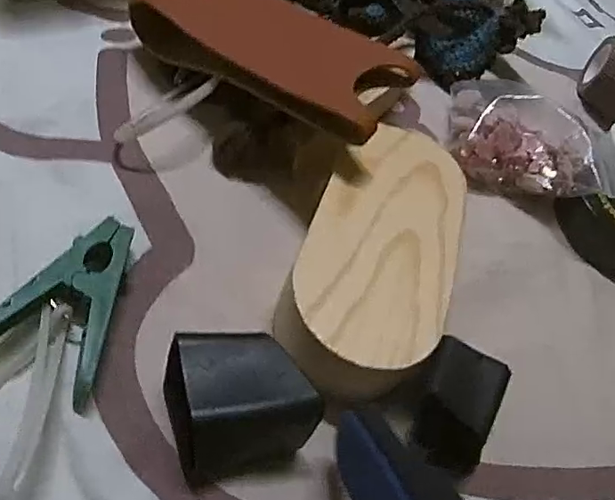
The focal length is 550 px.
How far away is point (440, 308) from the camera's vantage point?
0.143 metres

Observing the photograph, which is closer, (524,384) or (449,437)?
(449,437)

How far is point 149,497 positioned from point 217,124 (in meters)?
0.127

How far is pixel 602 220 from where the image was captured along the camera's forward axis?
0.635ft

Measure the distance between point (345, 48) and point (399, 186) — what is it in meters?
0.050

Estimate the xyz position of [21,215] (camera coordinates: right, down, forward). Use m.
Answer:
(-0.084, -0.011, 0.146)

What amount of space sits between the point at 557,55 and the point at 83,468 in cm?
33.1

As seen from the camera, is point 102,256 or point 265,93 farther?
point 265,93

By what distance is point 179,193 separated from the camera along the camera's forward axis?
166 mm

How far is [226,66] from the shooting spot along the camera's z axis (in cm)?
16.9

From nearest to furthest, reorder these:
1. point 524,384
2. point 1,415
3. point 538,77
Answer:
point 1,415 < point 524,384 < point 538,77

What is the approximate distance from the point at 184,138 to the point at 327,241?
68 millimetres

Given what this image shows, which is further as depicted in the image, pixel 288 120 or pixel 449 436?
pixel 288 120

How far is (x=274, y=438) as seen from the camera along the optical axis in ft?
0.379

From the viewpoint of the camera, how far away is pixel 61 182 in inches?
6.18

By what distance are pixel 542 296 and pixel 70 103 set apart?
0.183m

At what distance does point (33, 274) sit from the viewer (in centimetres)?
13.5

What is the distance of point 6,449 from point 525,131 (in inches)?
7.98

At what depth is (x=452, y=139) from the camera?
209 mm

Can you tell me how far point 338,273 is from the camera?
141mm

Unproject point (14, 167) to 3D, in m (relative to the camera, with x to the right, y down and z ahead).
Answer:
(-0.093, -0.028, 0.156)

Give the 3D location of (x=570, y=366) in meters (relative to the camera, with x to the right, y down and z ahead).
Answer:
(0.092, 0.037, 0.168)

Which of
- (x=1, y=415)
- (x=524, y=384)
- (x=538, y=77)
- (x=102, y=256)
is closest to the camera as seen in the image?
(x=1, y=415)
